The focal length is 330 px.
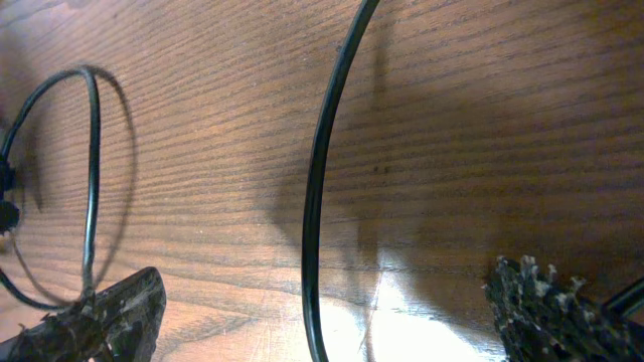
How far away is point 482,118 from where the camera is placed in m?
0.098

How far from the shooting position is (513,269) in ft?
0.307

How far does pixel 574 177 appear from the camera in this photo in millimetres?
88

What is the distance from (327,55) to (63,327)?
109 millimetres

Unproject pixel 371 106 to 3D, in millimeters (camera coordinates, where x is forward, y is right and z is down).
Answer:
(114, 18, -26)

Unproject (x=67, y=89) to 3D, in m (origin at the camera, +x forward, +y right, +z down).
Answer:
(0.206, -0.160, -0.057)

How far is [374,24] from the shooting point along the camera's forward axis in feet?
0.370

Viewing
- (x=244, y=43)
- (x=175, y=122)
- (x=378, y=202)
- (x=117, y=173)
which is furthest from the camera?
(x=117, y=173)

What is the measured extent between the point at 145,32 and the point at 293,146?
0.111 meters

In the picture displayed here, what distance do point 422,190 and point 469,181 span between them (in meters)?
0.014

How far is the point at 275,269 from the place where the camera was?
134 mm

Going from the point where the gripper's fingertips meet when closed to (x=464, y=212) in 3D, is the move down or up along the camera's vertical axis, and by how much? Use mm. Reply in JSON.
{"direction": "up", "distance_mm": 25}

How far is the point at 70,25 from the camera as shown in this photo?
203mm

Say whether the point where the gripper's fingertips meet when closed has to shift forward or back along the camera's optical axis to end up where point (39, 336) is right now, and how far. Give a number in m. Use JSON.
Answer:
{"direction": "back", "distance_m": 0.032}

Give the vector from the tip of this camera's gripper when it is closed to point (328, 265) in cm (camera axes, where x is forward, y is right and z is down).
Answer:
(2.8, 0.4, -0.3)

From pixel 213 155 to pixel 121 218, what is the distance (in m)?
0.079

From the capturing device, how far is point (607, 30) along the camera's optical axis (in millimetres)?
84

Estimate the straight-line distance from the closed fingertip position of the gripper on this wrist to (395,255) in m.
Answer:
0.032

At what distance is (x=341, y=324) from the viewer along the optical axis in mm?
120

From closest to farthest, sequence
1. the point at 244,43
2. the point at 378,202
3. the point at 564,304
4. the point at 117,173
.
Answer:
the point at 564,304
the point at 378,202
the point at 244,43
the point at 117,173

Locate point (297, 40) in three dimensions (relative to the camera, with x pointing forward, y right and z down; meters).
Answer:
(0.127, -0.008, -0.054)

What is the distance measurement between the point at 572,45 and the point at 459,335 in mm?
90

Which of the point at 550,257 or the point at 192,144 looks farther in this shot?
the point at 192,144

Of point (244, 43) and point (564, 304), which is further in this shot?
point (244, 43)

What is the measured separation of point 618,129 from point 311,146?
90mm

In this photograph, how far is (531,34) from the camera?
9.2 centimetres

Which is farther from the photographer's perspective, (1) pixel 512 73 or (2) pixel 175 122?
(2) pixel 175 122
